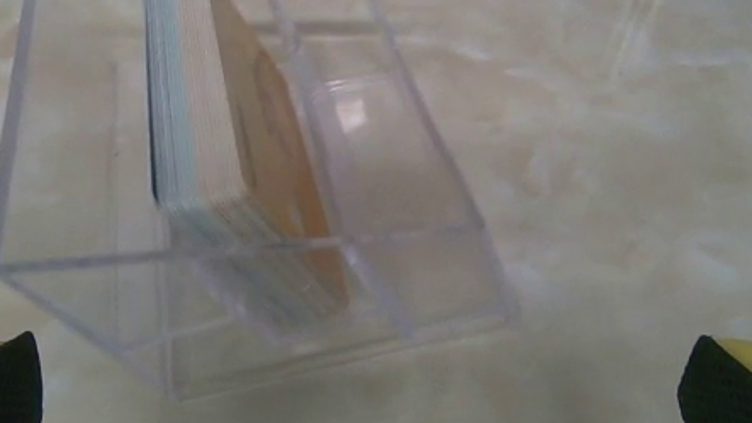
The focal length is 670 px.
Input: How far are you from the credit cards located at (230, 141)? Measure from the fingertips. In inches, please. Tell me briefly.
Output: Distance is 2.3 inches.
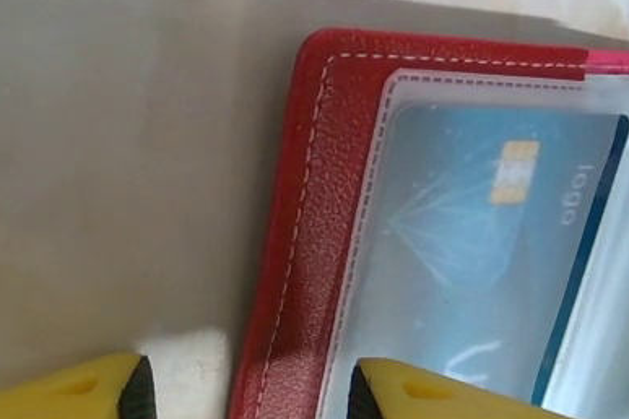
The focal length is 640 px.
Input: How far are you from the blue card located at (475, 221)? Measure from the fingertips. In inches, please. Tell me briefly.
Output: Distance is 1.7 inches.
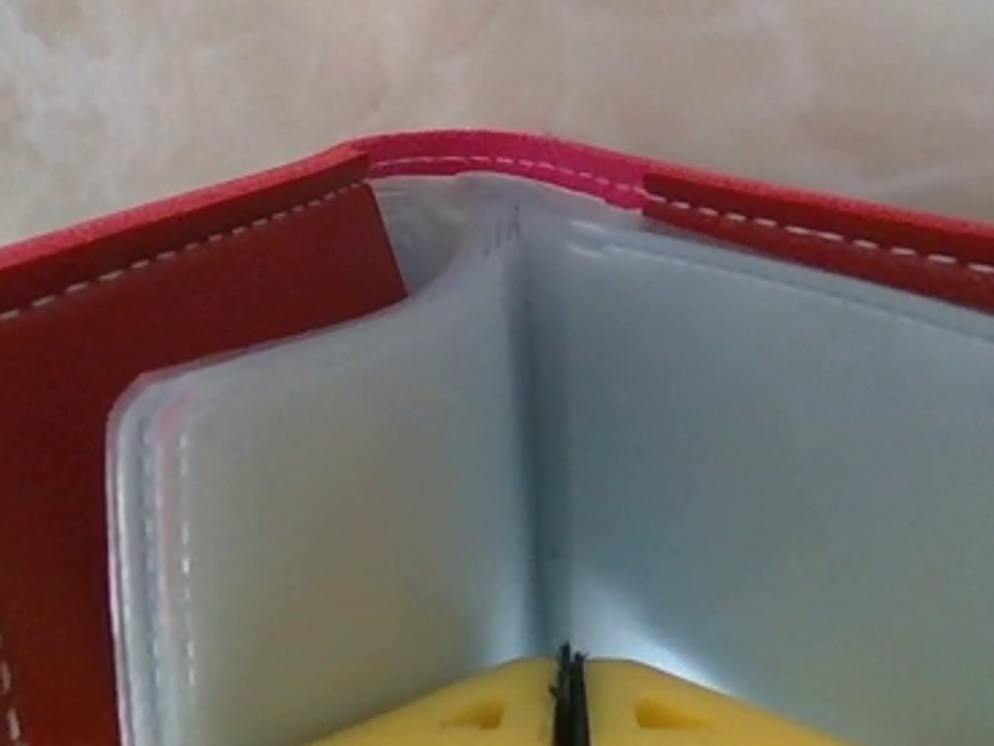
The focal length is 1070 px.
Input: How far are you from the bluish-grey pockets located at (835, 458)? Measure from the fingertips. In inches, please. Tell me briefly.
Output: Distance is 1.3 inches.
